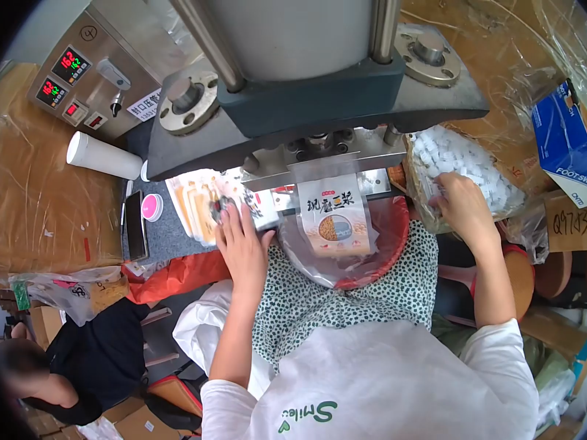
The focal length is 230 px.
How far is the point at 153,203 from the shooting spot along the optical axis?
0.42 meters

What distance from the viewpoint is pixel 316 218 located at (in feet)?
1.08

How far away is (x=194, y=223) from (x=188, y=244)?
0.05 m

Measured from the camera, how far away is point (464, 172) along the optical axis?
0.28 m

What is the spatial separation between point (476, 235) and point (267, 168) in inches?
10.24

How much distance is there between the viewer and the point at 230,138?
0.401 feet

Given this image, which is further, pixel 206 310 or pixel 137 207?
pixel 206 310

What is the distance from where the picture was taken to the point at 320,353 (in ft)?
0.86

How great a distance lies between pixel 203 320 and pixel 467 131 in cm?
73.0

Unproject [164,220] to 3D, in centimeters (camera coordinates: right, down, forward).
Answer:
(-27.7, 0.0, 42.6)

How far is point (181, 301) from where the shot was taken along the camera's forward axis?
1.06 m

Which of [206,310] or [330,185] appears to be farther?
[206,310]

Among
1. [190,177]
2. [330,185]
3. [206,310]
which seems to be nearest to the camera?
[330,185]

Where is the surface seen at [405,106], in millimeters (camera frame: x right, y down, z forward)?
(64, -66, 107)

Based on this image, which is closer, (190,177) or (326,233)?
(326,233)

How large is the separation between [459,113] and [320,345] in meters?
0.31

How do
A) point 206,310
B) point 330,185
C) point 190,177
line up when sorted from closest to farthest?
point 330,185 → point 190,177 → point 206,310

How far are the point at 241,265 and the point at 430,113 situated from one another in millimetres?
325

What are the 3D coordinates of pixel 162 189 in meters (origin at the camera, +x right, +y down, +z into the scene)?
(-0.292, -0.067, 0.437)

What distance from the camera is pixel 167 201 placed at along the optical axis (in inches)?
16.98

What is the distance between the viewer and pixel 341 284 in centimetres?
52.9

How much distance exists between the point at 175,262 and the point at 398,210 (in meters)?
0.65

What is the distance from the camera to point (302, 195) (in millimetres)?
340
